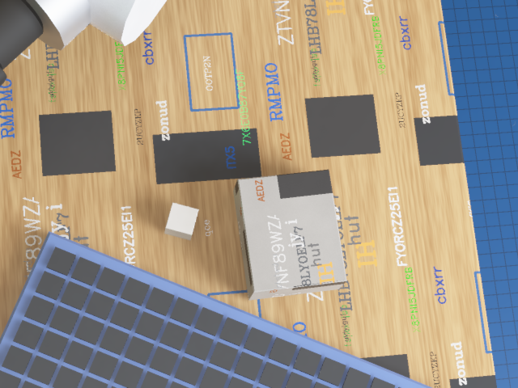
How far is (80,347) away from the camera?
87.6cm

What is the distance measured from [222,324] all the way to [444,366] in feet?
0.55

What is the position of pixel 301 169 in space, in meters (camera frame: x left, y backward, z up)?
(-0.032, -0.944, 0.019)

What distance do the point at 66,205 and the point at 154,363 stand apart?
13.5 centimetres

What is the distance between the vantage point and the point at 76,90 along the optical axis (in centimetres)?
94.0

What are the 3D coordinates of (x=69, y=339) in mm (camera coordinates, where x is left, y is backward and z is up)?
(134, -879, -102)

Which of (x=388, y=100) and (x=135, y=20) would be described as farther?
(x=388, y=100)

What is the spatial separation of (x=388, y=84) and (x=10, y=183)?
29.8 cm

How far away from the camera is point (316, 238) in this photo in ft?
2.94

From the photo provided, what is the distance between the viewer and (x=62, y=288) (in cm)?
88.7

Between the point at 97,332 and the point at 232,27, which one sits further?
the point at 232,27

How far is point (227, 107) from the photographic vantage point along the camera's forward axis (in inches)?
37.38

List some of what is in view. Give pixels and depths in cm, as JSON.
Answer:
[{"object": "box", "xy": [289, 234], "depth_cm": 89.3}]

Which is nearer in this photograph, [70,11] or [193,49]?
[70,11]

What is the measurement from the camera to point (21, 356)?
2.853ft

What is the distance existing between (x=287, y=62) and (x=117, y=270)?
21.1 centimetres

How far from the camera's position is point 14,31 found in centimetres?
83.6

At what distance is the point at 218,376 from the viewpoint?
881 millimetres
